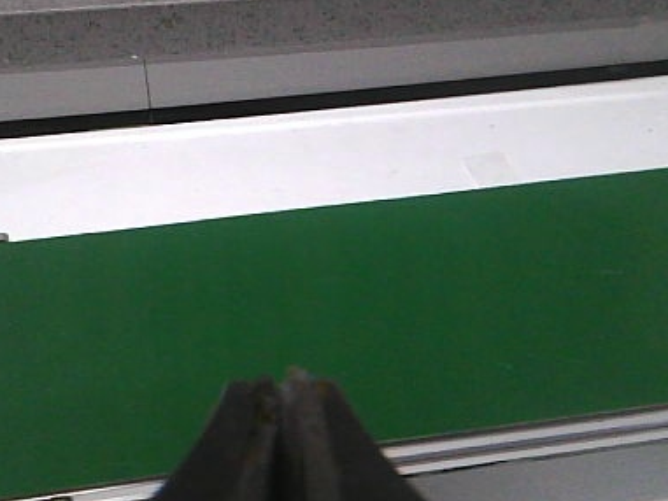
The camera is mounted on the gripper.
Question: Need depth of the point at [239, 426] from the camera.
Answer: The camera is 100 mm from the point at [239, 426].

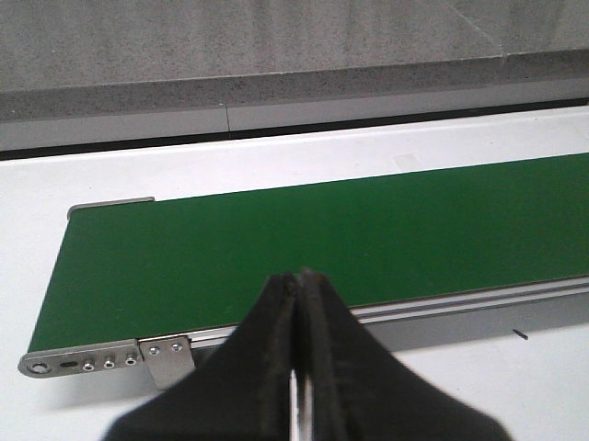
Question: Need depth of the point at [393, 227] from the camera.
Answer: The camera is 404 mm from the point at [393, 227].

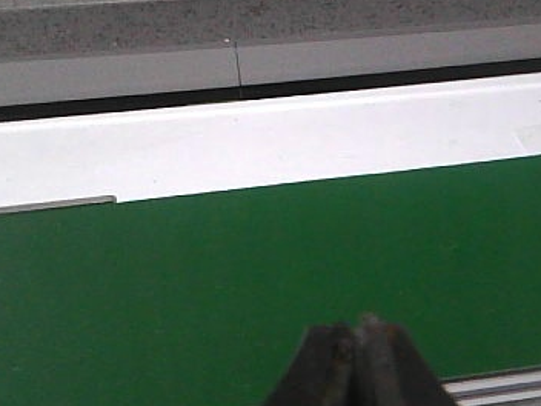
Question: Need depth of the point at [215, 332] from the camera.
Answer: The camera is 367 mm from the point at [215, 332].

